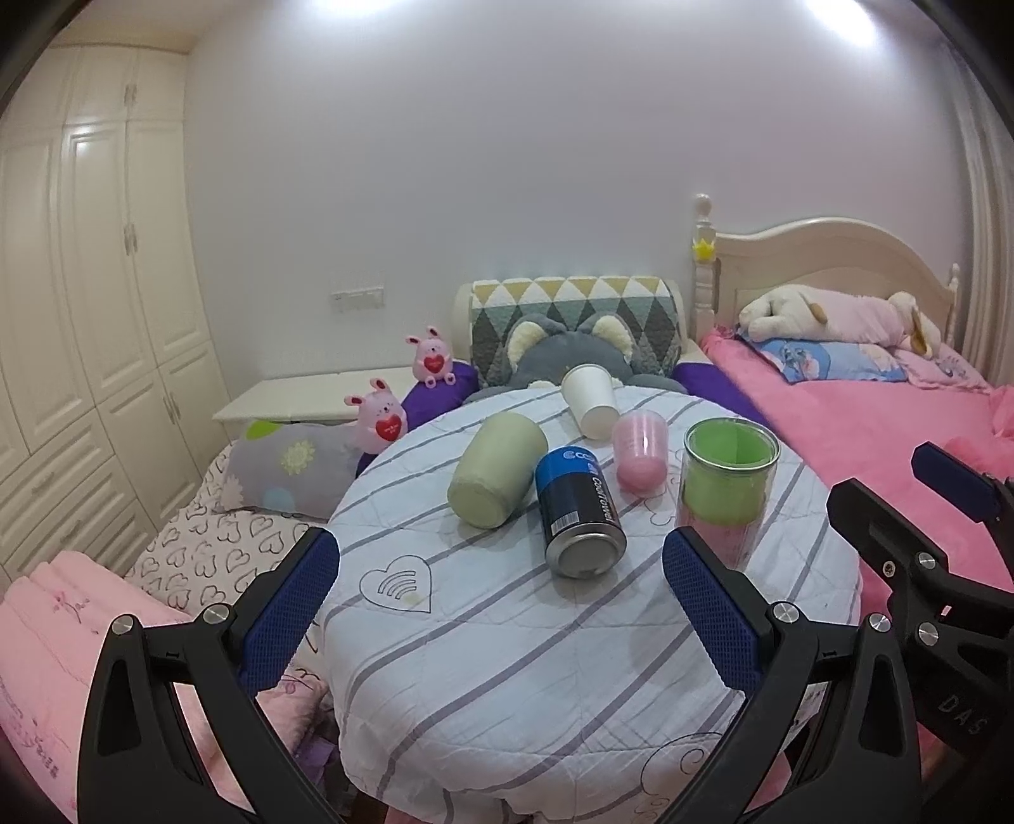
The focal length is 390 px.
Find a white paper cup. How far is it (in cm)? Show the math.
Location: (586, 387)
Opposite edges: (569, 407), (614, 398)
Span in pixels = √((614 - 569)² + (407 - 398)²) = 46 px
Actual span ≈ 5.9 cm
Distance from the camera = focal length × actual span / span in pixels = 390 × 5.9 / 46 = 50.0 cm
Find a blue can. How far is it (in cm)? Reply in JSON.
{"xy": [582, 530], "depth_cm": 27.3}
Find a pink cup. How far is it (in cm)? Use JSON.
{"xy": [639, 433], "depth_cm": 37.9}
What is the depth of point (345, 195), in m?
1.221
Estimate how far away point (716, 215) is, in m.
1.069
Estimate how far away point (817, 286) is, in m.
1.064
